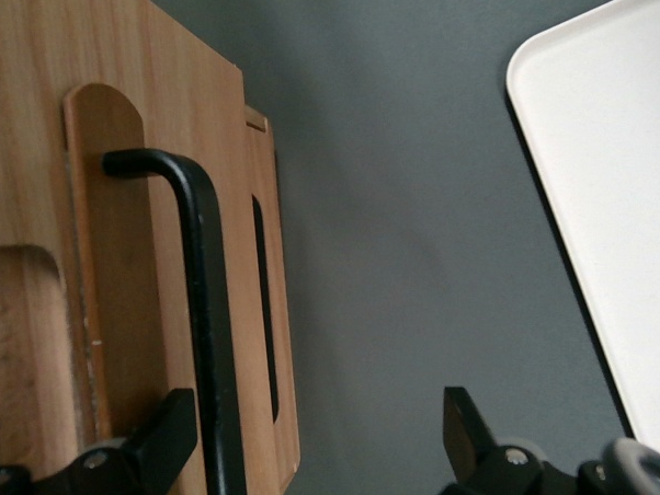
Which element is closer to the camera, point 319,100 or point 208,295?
point 208,295

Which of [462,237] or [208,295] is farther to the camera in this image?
[462,237]

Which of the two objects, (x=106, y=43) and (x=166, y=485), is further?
(x=106, y=43)

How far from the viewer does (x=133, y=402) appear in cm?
13.8

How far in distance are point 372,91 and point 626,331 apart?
293 millimetres

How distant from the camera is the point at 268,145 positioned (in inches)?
15.35

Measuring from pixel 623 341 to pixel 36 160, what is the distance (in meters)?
0.397

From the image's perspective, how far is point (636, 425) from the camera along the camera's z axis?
1.089 feet

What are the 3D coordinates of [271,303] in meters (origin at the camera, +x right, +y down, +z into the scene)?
(-0.049, 0.047, 0.355)

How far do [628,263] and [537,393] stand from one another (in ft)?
0.429

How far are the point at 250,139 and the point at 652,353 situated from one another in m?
0.370

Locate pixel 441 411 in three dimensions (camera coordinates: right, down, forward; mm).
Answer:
(101, 149, 379)

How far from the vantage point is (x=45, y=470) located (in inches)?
5.11

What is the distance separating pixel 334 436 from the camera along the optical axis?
1.343 ft

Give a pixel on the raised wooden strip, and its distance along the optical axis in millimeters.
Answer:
[118, 262], 143 millimeters

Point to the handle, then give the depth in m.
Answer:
(206,317), 0.131 m

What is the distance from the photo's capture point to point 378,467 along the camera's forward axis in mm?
398

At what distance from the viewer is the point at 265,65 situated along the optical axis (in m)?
0.405

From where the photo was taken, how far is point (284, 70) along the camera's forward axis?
400 millimetres
